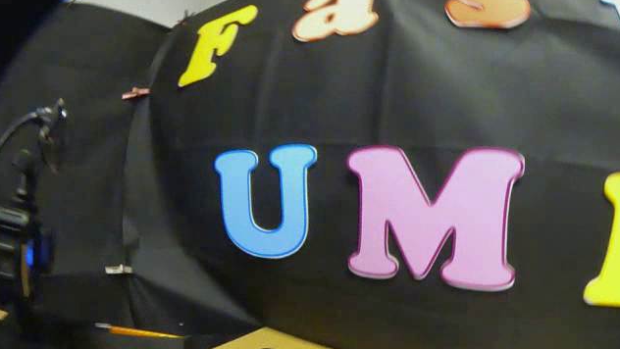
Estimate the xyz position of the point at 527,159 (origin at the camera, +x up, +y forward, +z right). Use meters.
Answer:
(0.051, 0.489, 0.399)

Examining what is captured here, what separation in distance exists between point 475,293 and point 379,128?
0.45 meters

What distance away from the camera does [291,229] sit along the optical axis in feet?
2.60

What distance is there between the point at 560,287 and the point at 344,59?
0.76 m

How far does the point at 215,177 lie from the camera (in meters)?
0.98

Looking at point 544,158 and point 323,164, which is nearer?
point 544,158

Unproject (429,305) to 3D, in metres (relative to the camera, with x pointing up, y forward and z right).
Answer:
(-0.323, 0.588, 0.249)

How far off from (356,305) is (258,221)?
1.221ft

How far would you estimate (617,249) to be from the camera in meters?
0.36

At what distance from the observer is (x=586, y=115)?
423mm

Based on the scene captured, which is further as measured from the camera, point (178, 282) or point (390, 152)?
point (178, 282)

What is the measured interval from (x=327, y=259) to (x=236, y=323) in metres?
0.55

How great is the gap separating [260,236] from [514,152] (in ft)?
2.22

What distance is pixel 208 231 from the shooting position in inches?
39.94

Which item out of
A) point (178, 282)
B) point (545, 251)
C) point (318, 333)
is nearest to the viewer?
point (545, 251)

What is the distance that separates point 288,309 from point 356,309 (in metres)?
0.25

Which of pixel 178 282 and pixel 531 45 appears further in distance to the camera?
pixel 178 282

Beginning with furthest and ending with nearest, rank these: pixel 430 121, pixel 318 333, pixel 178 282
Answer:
pixel 178 282 > pixel 318 333 > pixel 430 121

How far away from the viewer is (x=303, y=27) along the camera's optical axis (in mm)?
819

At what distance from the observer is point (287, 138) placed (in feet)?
2.65

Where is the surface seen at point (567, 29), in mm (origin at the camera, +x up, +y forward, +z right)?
(405, 444, 483)

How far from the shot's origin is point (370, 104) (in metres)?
0.69

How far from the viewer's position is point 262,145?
2.820 feet
